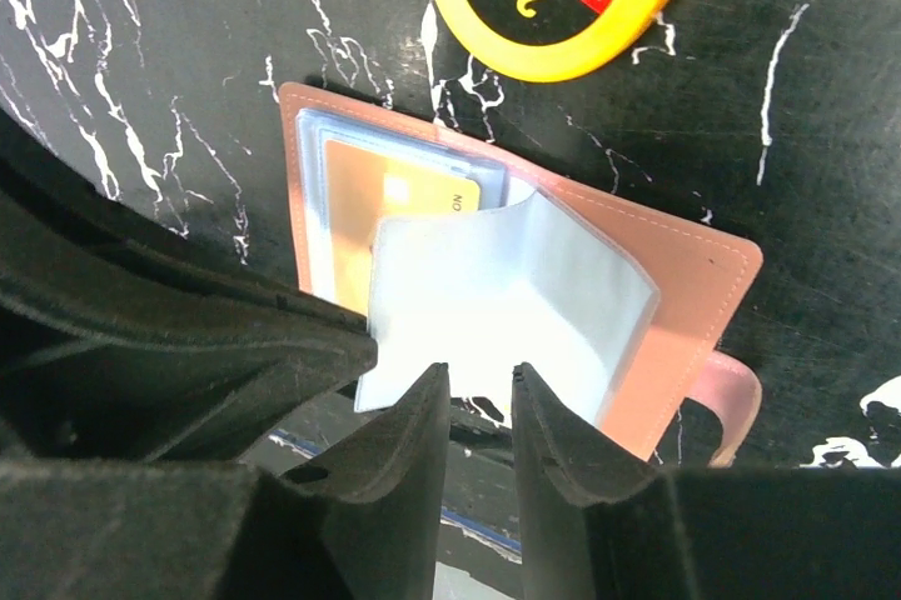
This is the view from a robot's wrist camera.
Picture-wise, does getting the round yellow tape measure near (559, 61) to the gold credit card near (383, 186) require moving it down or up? down
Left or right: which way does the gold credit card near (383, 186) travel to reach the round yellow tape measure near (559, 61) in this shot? right
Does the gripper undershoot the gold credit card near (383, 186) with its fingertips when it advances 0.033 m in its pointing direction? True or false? true
